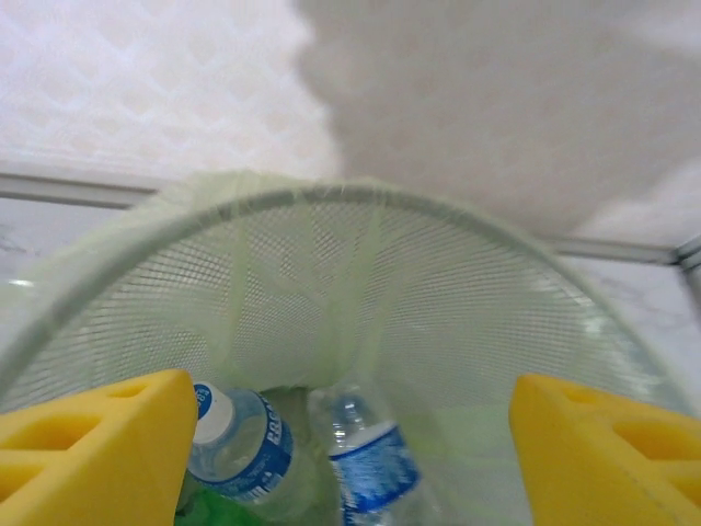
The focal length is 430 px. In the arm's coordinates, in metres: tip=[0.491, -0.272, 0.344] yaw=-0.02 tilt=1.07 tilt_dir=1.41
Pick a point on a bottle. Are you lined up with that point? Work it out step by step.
Bottle: pixel (246, 457)
Going straight down, the gripper lands at: (271, 469)
Error right in the image: about -0.016 m
Error up in the image: about 0.006 m
Image right, in the arm's axes = (cos(yaw), sin(yaw)) = (cos(-0.02), sin(-0.02)) = (1.000, -0.020)
Image up, in the arm's axes = (-sin(yaw), cos(yaw)) = (0.020, 1.000)
Move = error right * image right + error up * image up = -0.016 * (1.000, -0.020) + 0.006 * (0.020, 1.000) = (-0.016, 0.006) m
Goal = tip + move = (0.491, -0.272) + (-0.016, 0.006) = (0.475, -0.266) m
Length of the move = sqrt((-0.016)^2 + 0.006^2) = 0.017 m
Lined up (within 0.02 m)? 0.017 < 0.02, so yes
